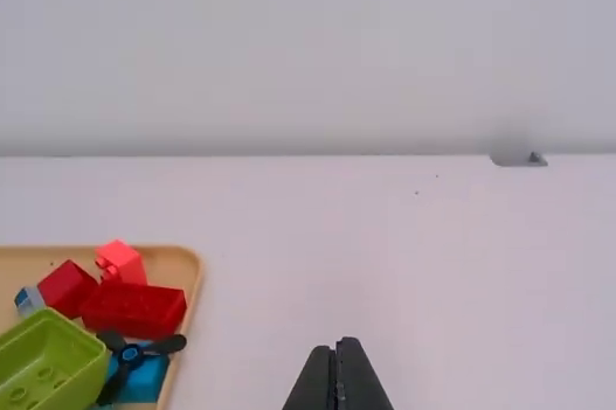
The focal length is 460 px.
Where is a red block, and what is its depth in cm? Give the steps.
Pixel: (140, 311)
Opposite edges: (82, 304), (182, 316)
Size in the image = √((182 - 82)² + (316 - 304)²) = 101 px
Physical size ≈ 7.0 cm
Distance = focal length · physical size / size in the image = 460 · 7.0 / 101 = 31.9 cm
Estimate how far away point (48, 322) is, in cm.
28.6
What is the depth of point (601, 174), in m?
0.533
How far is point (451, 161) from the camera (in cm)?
55.5
